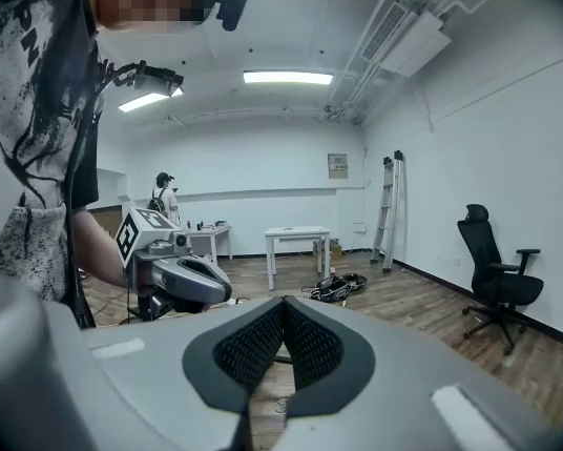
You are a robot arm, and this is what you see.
the point at x=211, y=204 range from camera: 3.23 meters
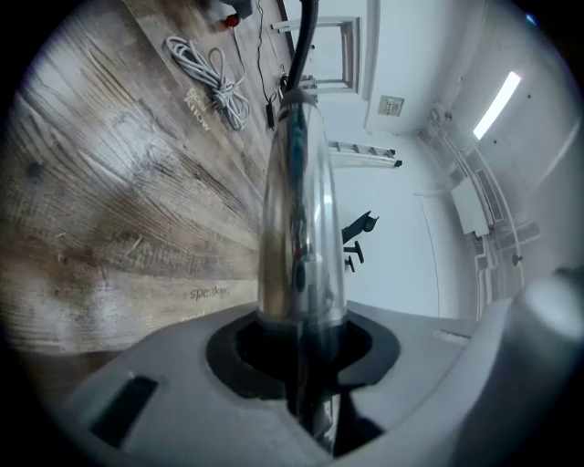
the point at x=378, y=228 range from camera: 1.95 meters
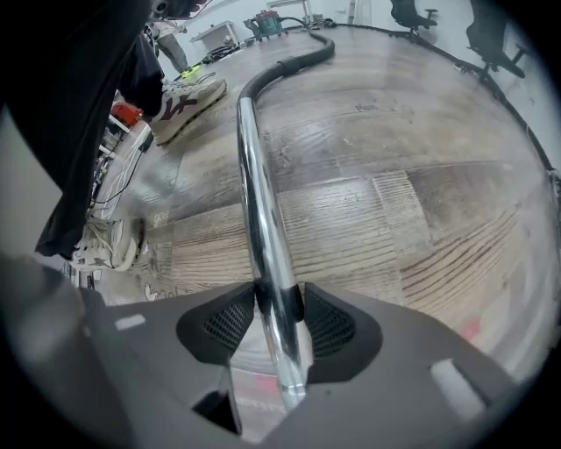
the point at x=204, y=189 range from camera: 0.18 meters
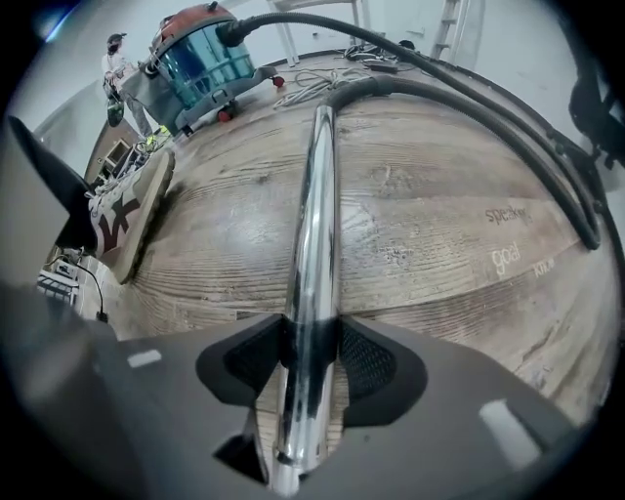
the point at x=431, y=199 range from camera: 0.13 meters
